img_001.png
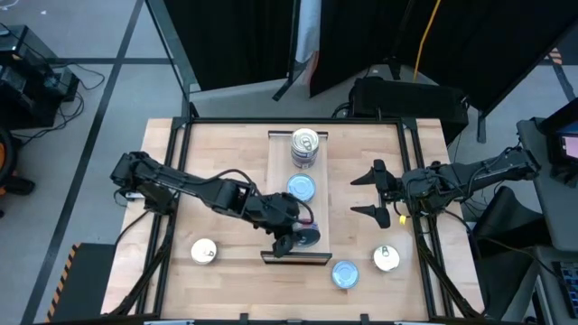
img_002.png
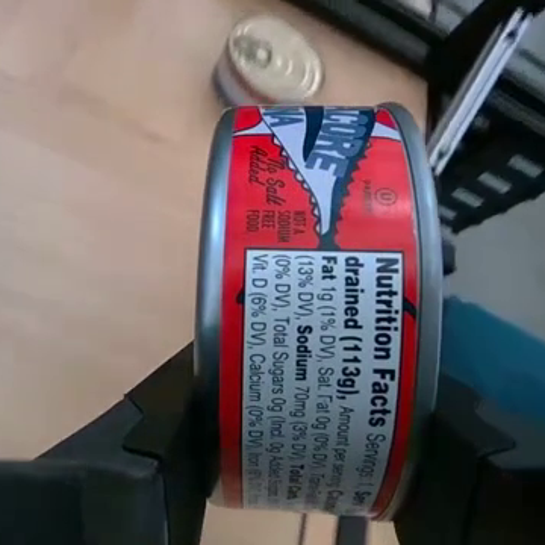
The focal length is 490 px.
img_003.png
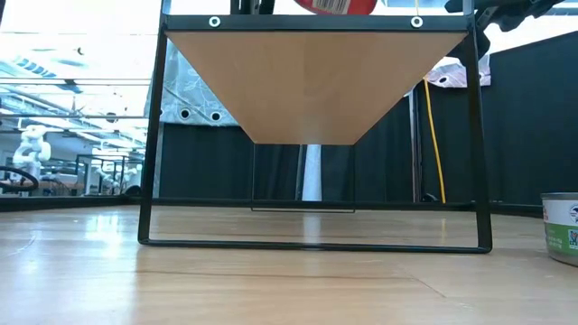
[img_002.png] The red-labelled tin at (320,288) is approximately 3.6 centimetres in width.
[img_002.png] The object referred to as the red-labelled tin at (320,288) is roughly 6.9 centimetres long.
